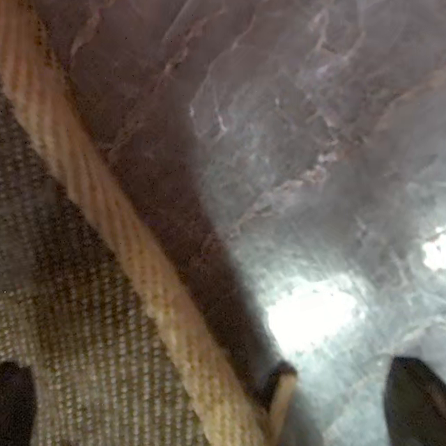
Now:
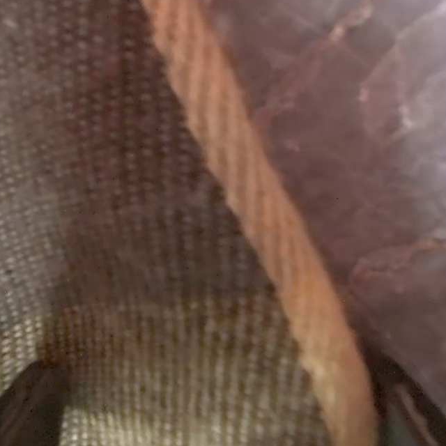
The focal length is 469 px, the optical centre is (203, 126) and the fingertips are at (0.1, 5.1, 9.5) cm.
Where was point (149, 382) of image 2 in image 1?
[41, 352]
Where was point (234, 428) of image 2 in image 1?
[106, 374]
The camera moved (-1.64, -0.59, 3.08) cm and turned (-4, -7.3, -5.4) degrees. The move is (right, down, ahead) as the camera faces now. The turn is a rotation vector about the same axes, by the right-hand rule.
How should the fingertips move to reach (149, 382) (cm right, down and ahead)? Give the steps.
In image 1: (41, 352)
Lens distortion: small
Without the rotation = (41, 352) rotated by (4, 7.3, 5.4) degrees = (91, 293)
Shift in y = 293 - 382 = -89 px
Pixels from centre = 293 - 126 = 167 px
Depth = (focal length * move down - pixels from centre * move ahead) / shift = (469 * (-0.59) - 167 * 3.08) / (-89) = (-276.71 - 514.36) / (-89) = -791.07 / (-89) = 8.9 cm
Right of the camera ≈ -1.0 cm
Down from the camera ≈ 4.5 cm
Offset = (right, down, depth) - fingertips = (-1.0, 4.5, 8.9) - (0.1, 5.1, 9.5) = (-1.1, -0.6, -0.6) cm
Between the fingers? yes
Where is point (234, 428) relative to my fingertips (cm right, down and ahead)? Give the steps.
In image 1: (106, 374)
Lens distortion: small
Without the rotation = (106, 374) rotated by (4, 7.3, 5.4) degrees = (149, 322)
Shift in y = 322 - 428 = -106 px
Pixels from centre = 322 - 126 = 196 px
Depth = (focal length * move down - pixels from centre * move ahead) / shift = (469 * (-0.59) - 196 * 3.08) / (-106) = (-276.71 - 603.68) / (-106) = -880.39 / (-106) = 8.3 cm
Right of the camera ≈ 0.5 cm
Down from the camera ≈ 5.0 cm
Offset = (right, down, depth) - fingertips = (0.5, 5.0, 8.3) - (0.1, 5.1, 9.5) = (0.4, -0.1, -1.2) cm
Between the fingers? yes
